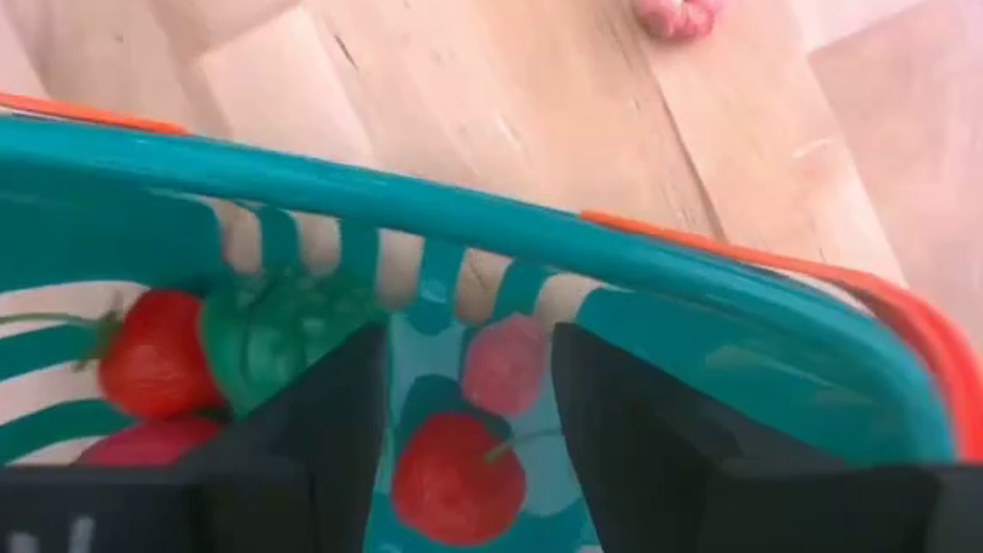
Query: I'm teleoperating. How do I nudge the gripper in its own frame to get to the red cherry at pixel x=456, y=493? Reply in plain English.
Result: 0.1 cm left, 7.1 cm down and 3.3 cm forward in the hand's frame.
Query: lateral offset of the thin stem at pixel x=522, y=439 from the gripper fingers? Tell me briefly.
Result: Just about 2.2 cm right.
Query: Distance the end effector must still advance to draw even with the thin stem at pixel x=522, y=439? Tell me briefly.
Result: Approximately 5.4 cm.
Query: In the robot's wrist image, does the tool tip move up or down to aim at the thin stem at pixel x=522, y=439? Tell me briefly.
Result: Down, as the camera sees it.
